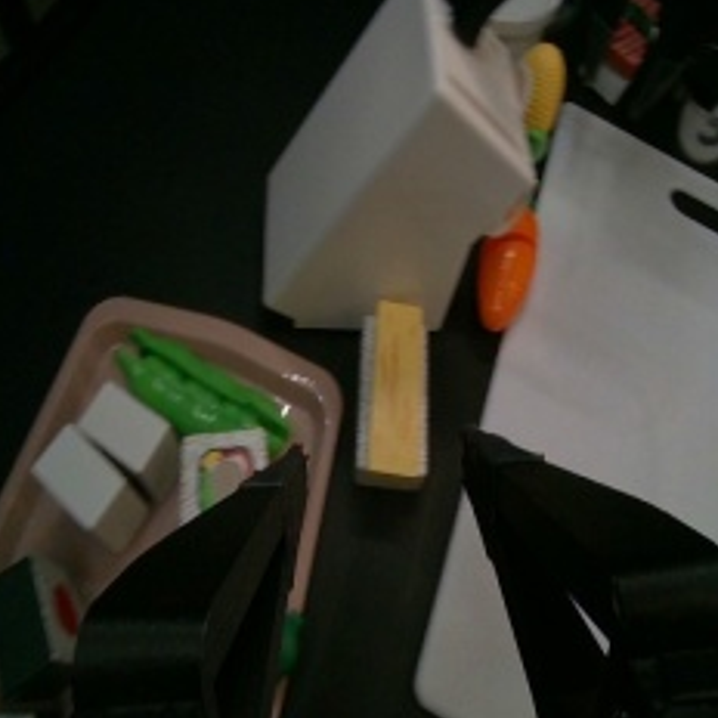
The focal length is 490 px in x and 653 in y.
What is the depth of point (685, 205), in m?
0.393
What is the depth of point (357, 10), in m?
0.420
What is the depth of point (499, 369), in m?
0.317
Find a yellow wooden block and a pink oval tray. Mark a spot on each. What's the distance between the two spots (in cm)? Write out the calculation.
Yellow wooden block: pixel (394, 391), depth ≈ 26.4 cm
Pink oval tray: pixel (54, 385), depth ≈ 25.4 cm
Offset across the image ≈ 18.0 cm
Depth offset = 26.4 - 25.4 = 1.0 cm
Straight-line distance = √(offset across the image² + depth offset²) = √(18.0² + 1.0²) = 18.0 cm
